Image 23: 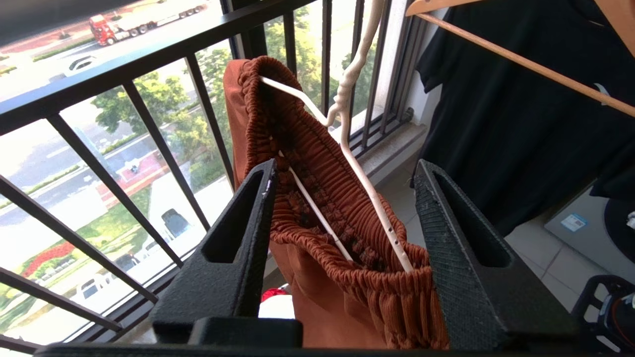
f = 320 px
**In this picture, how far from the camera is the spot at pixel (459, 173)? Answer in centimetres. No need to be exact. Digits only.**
87

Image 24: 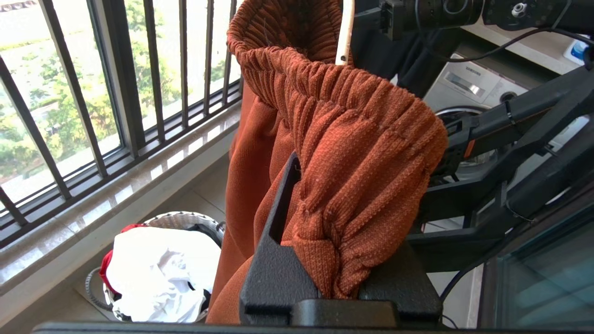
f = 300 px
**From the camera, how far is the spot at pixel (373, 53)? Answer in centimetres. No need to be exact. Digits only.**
81

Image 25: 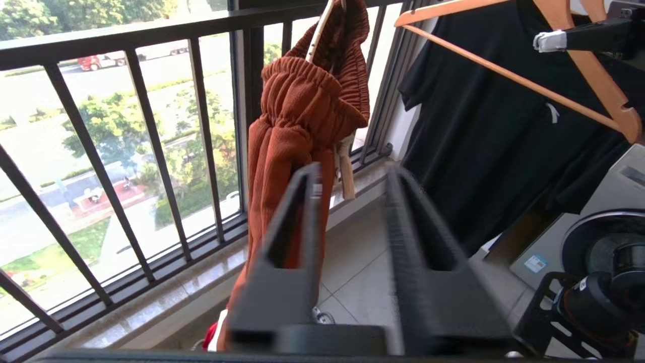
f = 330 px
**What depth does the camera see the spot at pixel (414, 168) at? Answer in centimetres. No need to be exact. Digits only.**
95

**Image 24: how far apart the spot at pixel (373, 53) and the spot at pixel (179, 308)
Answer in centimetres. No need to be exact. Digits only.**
91

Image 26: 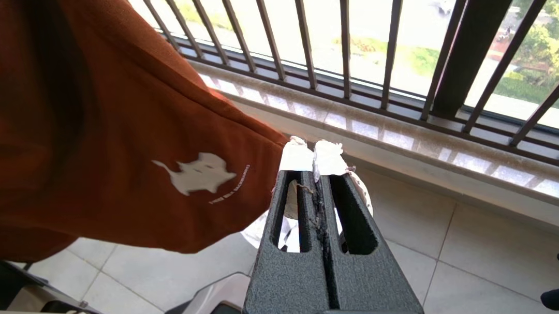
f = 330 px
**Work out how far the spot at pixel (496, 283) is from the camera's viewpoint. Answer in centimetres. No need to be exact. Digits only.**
112

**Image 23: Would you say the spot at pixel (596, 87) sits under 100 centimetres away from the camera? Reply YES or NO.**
YES.

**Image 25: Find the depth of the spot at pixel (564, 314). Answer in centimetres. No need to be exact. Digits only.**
52

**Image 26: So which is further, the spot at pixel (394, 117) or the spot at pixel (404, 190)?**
spot at pixel (404, 190)

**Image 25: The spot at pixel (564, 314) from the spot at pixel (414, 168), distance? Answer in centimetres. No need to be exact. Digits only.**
51

